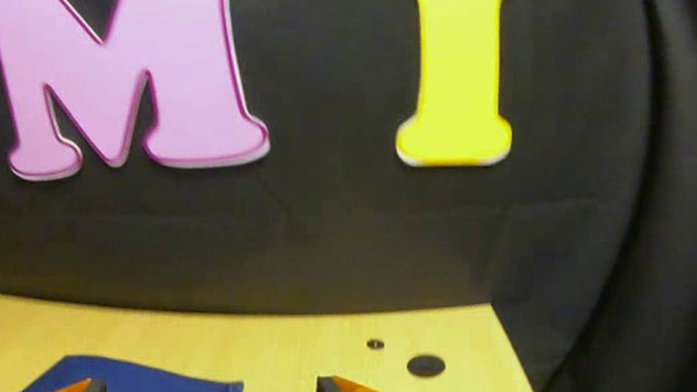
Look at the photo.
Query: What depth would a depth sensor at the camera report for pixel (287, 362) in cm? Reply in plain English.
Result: It's 56.8 centimeters away.
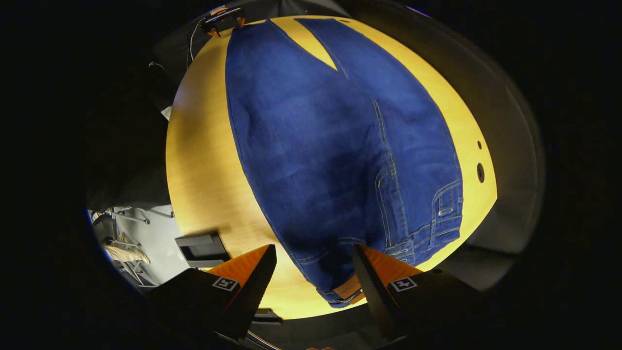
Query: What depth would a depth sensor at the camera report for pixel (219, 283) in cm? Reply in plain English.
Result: It's 6.1 centimeters away.
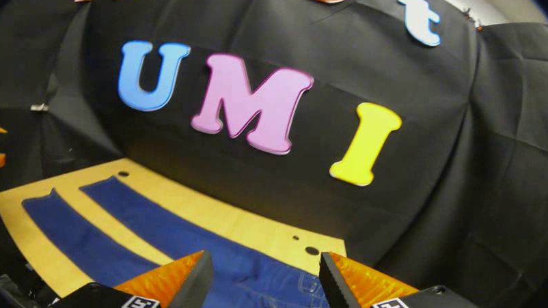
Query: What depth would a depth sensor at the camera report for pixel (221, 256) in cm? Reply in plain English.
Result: It's 52.4 centimeters away.
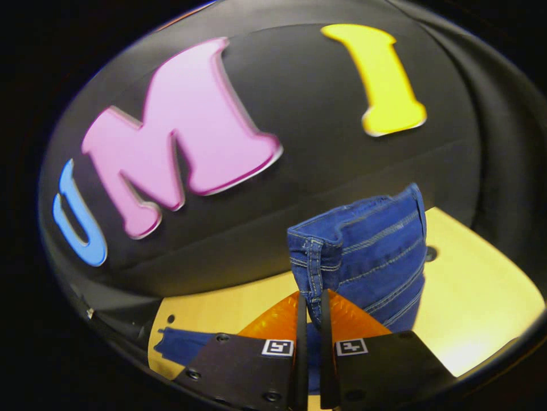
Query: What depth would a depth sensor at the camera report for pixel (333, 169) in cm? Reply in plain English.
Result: It's 33.8 centimeters away.
